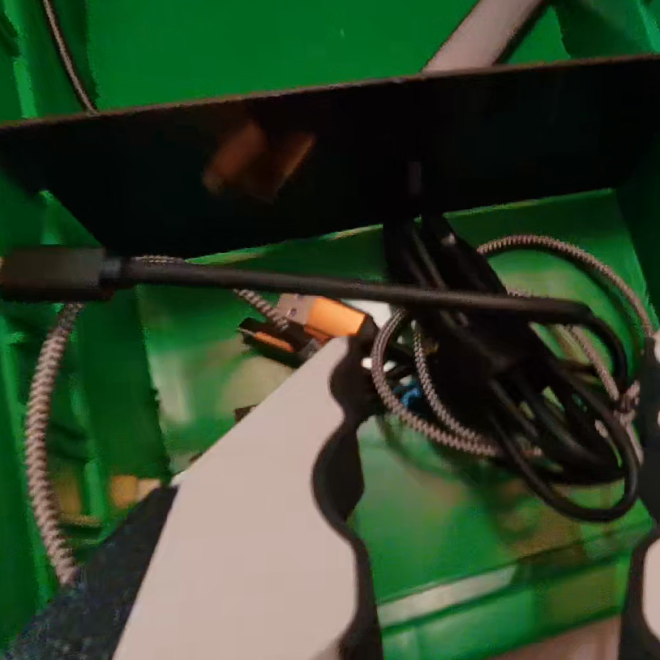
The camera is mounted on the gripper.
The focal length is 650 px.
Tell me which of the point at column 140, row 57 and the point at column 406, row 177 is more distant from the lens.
The point at column 140, row 57

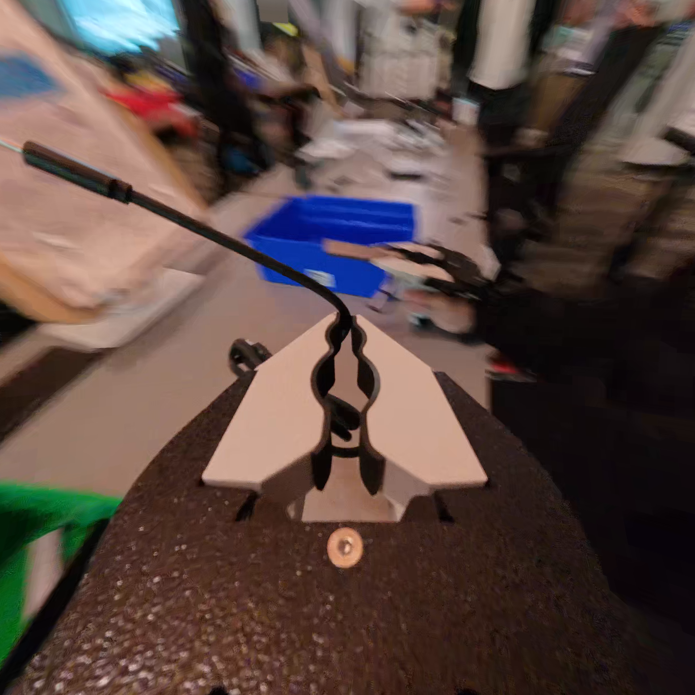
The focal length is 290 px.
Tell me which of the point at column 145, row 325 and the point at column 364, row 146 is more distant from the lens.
The point at column 364, row 146

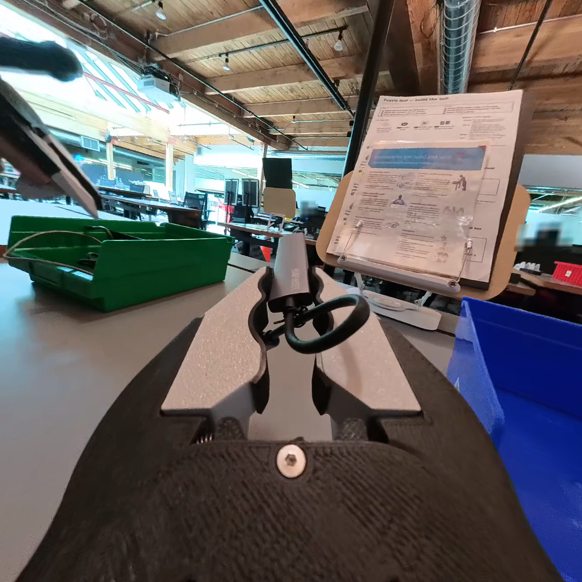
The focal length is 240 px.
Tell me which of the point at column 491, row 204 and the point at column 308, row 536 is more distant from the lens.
The point at column 491, row 204

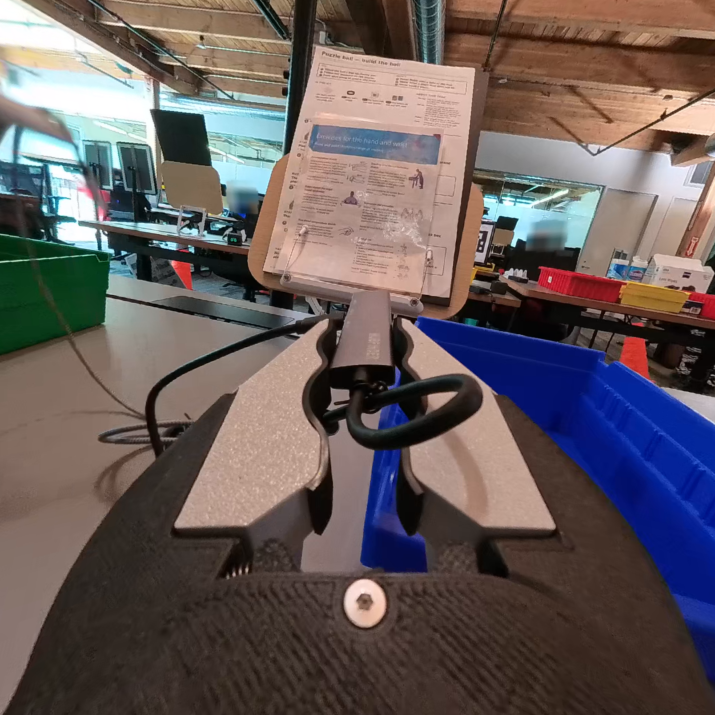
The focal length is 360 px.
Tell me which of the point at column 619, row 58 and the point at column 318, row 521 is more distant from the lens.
The point at column 619, row 58

